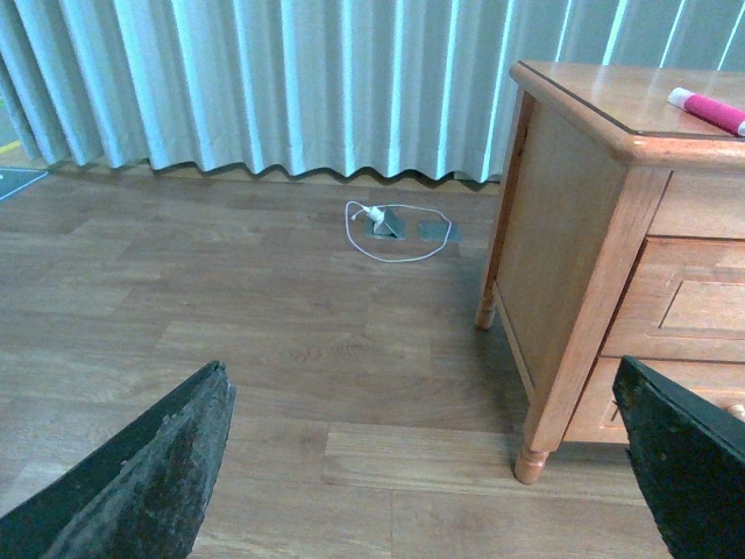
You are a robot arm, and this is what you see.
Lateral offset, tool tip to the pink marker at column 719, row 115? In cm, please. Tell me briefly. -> Best guess: 29.2 cm to the right.
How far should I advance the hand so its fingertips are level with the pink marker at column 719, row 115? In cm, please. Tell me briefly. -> 34.0 cm along the approach axis.
